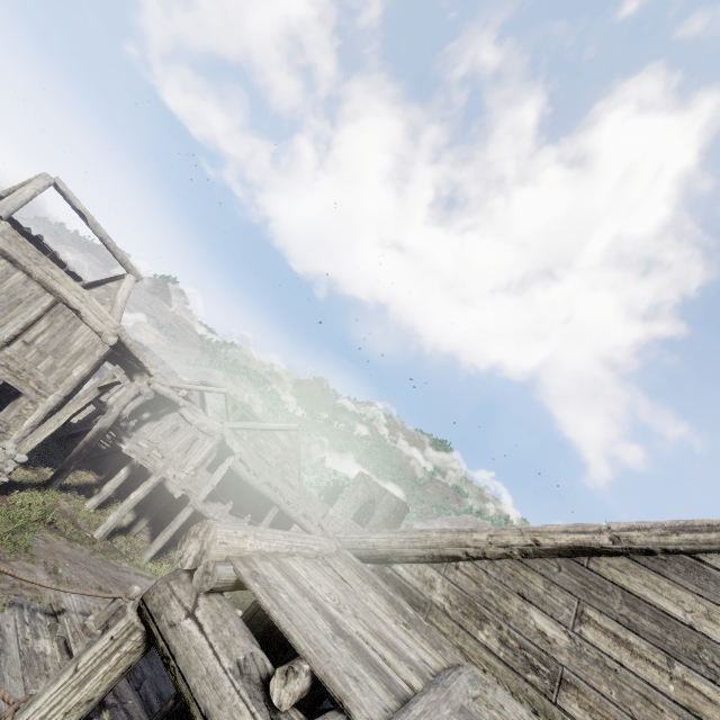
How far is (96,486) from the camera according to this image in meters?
17.7

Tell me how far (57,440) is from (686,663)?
2532 cm

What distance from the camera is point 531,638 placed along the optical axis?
4121mm

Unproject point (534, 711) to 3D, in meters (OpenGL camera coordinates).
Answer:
(1.83, -3.67, -3.76)

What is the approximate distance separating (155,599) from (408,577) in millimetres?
3186

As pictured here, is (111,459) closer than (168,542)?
No

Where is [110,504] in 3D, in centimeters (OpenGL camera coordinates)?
(-1112, -645, -1606)

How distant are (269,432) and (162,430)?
6.08m

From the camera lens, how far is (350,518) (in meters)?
34.4

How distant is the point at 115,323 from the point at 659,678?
16.8 m

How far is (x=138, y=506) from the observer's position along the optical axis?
16.9 m

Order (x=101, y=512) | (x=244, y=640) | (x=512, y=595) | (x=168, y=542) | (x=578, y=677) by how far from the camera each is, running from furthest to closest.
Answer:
(x=168, y=542) → (x=101, y=512) → (x=512, y=595) → (x=578, y=677) → (x=244, y=640)

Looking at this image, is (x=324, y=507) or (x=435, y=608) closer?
(x=435, y=608)

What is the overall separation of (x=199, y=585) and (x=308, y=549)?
1636mm

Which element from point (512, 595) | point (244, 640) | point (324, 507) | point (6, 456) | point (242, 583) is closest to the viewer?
point (244, 640)

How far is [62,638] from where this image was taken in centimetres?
517

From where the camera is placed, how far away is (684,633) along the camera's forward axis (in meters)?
3.73

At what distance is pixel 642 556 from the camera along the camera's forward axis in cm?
423

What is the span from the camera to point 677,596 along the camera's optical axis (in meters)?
3.92

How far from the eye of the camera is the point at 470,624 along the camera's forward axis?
4.39m

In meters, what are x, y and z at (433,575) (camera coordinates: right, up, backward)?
(0.99, -2.91, -4.86)

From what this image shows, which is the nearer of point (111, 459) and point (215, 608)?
point (215, 608)

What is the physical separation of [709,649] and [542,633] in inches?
59.7
